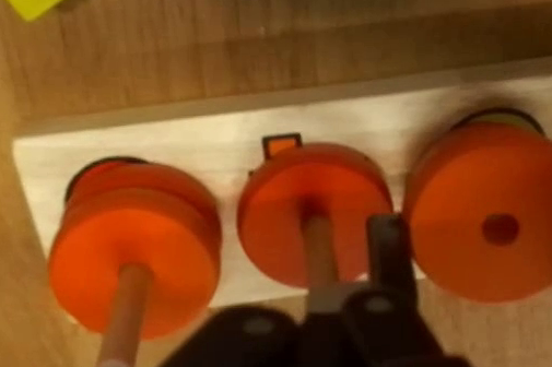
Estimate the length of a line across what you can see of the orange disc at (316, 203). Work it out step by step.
Real size ≈ 3.6 cm
Opposite edges: (283, 283), (340, 146)
Size in the image = √((340 - 283)² + (283 - 146)²) = 148 px
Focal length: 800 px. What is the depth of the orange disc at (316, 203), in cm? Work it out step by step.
Depth = focal length × real size / size in the image = 800 × 3.6 / 148 = 19.5 cm
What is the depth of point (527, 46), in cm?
19.3
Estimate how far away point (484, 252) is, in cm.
16.0
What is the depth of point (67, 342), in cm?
22.1
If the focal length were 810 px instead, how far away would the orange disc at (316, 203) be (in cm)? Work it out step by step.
Depth = focal length × real size / size in the image = 810 × 3.6 / 148 = 19.7 cm
